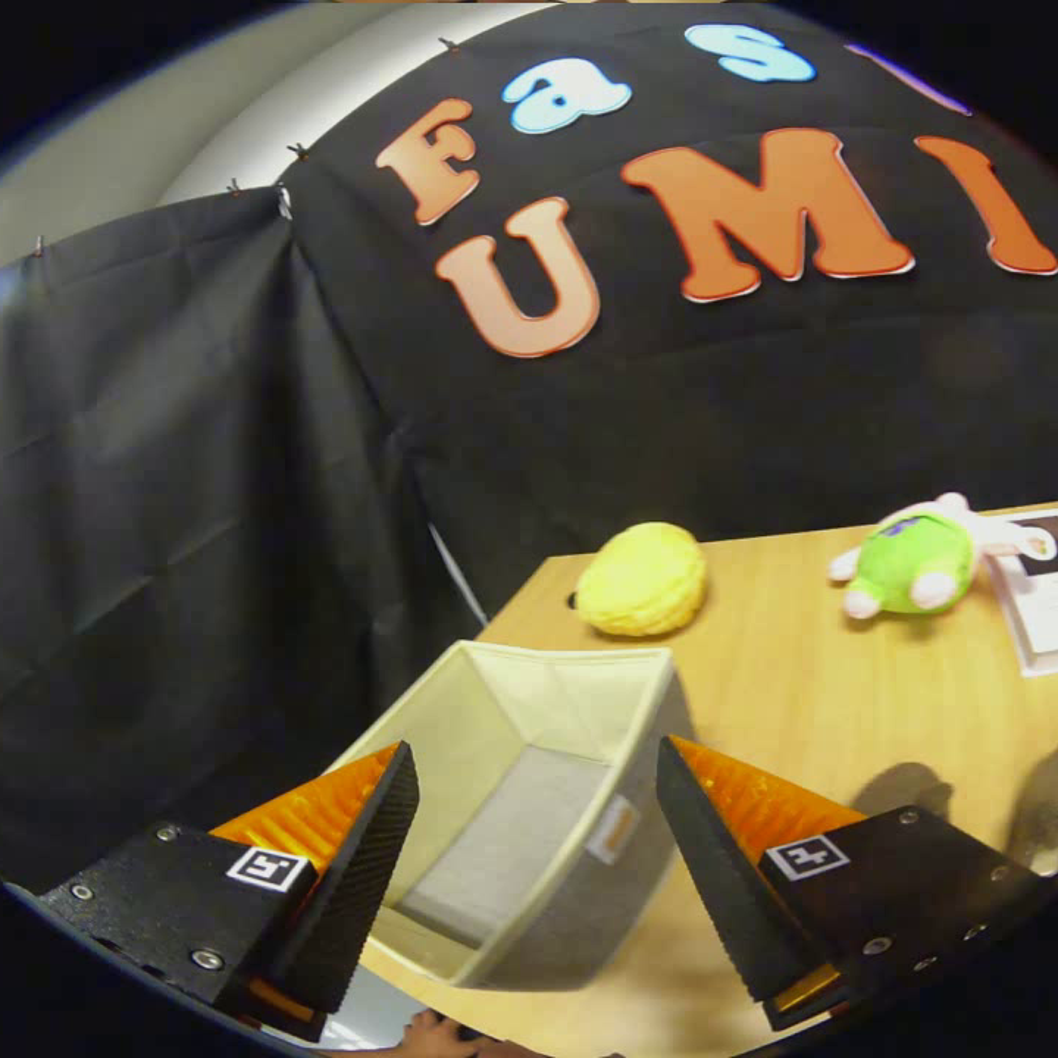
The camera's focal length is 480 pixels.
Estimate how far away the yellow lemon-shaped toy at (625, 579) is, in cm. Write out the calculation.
Physical size ≈ 15.0 cm
Edges: (579, 579), (704, 579)
Size in the image = 704 - 579 = 125 px
Distance = focal length × physical size / size in the image = 480 × 15.0 / 125 = 57.6 cm
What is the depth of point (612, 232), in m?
0.60
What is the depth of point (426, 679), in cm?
36.7
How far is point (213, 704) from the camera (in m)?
0.70
